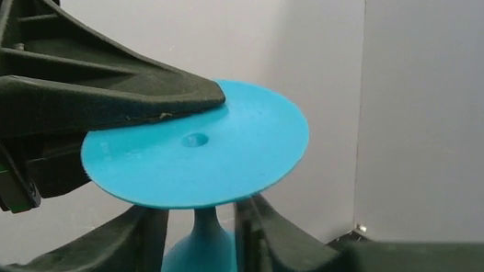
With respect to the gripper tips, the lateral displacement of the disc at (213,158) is 0.2 inches right.
